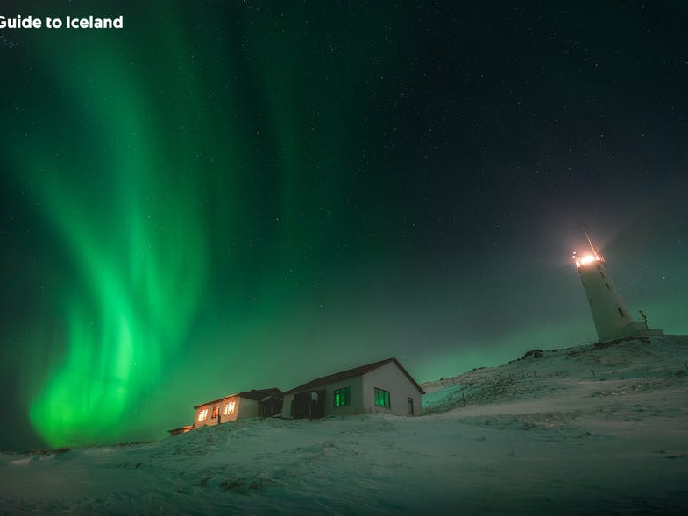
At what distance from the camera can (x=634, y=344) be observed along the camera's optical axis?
40.4 meters

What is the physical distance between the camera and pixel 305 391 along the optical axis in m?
32.0

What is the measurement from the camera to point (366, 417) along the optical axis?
24.2m

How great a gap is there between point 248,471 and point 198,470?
2847 mm

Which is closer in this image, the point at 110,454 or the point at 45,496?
the point at 45,496

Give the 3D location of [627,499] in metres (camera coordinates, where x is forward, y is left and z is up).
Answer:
(5.96, -5.16, -4.42)

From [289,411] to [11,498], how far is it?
2601 cm

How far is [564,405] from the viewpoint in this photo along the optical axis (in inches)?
803

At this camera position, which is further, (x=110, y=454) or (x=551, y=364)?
(x=551, y=364)

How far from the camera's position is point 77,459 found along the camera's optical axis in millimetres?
19382

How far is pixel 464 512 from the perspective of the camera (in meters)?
6.09

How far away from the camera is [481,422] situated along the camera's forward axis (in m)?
17.0

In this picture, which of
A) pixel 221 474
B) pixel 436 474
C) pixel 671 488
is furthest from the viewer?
pixel 221 474

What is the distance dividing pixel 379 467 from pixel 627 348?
44494 millimetres

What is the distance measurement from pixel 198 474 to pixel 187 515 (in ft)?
17.2

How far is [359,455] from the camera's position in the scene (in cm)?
1213

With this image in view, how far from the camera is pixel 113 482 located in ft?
37.0

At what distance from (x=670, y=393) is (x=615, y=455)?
48.4 feet

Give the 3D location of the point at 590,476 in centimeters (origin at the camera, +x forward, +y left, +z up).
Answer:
(762, -573, -511)

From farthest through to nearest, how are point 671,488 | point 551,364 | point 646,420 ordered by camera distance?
point 551,364
point 646,420
point 671,488

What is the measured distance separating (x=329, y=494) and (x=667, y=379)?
91.4 ft

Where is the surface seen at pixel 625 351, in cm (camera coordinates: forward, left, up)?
(3811, -3266, -1104)

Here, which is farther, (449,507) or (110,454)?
(110,454)
